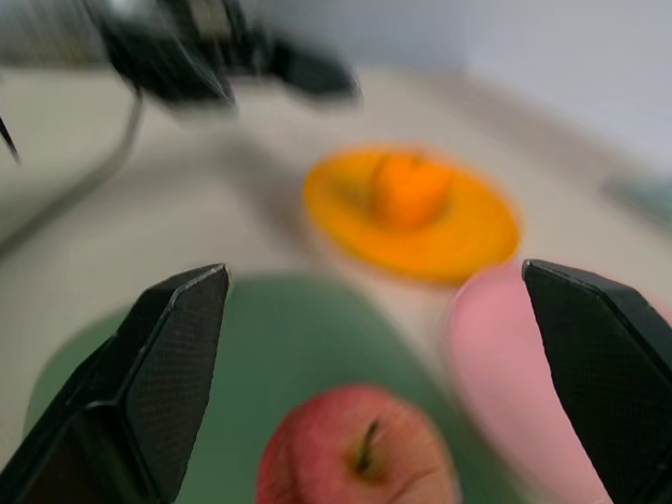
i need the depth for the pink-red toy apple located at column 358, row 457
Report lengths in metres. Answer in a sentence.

The camera is separated from the pink-red toy apple located at column 358, row 457 by 0.153m.

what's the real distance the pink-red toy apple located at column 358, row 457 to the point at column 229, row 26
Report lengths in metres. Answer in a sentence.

The Euclidean distance from the pink-red toy apple located at column 358, row 457 to the point at column 229, row 26 measures 0.223m.

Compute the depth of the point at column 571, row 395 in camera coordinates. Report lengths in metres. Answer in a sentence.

Judging by eye, the point at column 571, row 395 is 0.081m from the camera.

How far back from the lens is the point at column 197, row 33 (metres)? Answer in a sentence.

Measured from the camera, the point at column 197, row 33 is 0.223m away.

